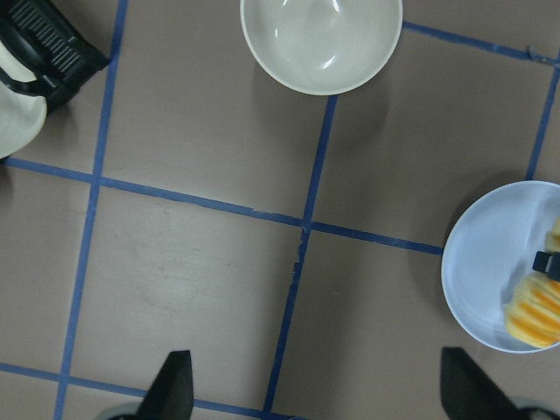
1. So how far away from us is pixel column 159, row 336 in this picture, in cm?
47.5 cm
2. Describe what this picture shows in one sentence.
A top-down view of a brownish-grey surface marked with a grid of dark blue lines, with white dishes near its edges, one of them holding yellowish items at the right, a black object at the top left, and dark gripper fingers at the bottom.
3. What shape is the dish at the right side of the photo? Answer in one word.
Round
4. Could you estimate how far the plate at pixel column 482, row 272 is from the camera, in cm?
48.0 cm
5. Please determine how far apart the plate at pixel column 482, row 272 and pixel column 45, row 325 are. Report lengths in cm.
51.4 cm
